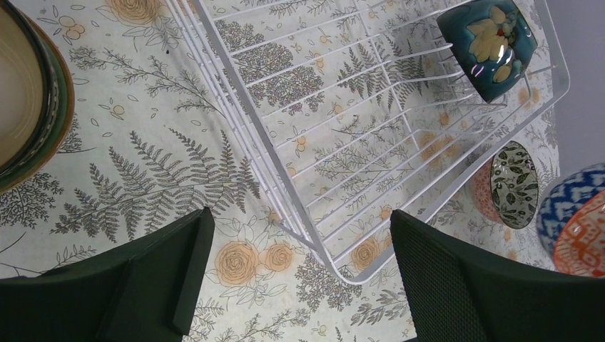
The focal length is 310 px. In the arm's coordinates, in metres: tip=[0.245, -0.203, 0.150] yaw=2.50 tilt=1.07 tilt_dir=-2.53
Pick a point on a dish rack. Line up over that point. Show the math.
Dish rack: pixel (312, 228)
Where the gripper would land: (222, 210)
Offset right in the image ≈ 0.023 m
Offset up in the image ≈ -0.009 m
Image right, in the arm's axes = (cos(yaw), sin(yaw)) = (cos(2.50), sin(2.50)) = (-0.801, 0.598)
Image up, in the arm's axes = (-sin(yaw), cos(yaw)) = (-0.598, -0.801)
Move = offset right · image right + offset up · image up = 0.023 · (-0.801, 0.598) + (-0.009) · (-0.598, -0.801) = (-0.013, 0.021) m
Target = tip + move = (0.245, -0.203) + (-0.013, 0.021) = (0.232, -0.182) m
Length of the move = √((-0.013)² + 0.021²) = 0.025 m
Lined up before moving (within 0.02 m)? 0.025 ≥ 0.02, so no
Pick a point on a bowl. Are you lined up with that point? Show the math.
Bowl: pixel (484, 26)
Where the gripper would land: (222, 210)
Offset right in the image ≈ 0.235 m
Offset up in the image ≈ 0.190 m
Image right, in the arm's axes = (cos(yaw), sin(yaw)) = (cos(2.50), sin(2.50)) = (-0.801, 0.598)
Image up, in the arm's axes = (-sin(yaw), cos(yaw)) = (-0.598, -0.801)
Move = offset right · image right + offset up · image up = 0.235 · (-0.801, 0.598) + 0.190 · (-0.598, -0.801) = (-0.302, -0.012) m
Target = tip + move = (0.245, -0.203) + (-0.302, -0.012) = (-0.057, -0.215) m
Length of the move = √((-0.302)² + (-0.012)²) = 0.302 m
Lined up (within 0.02 m)? 0.302 ≥ 0.02, so no
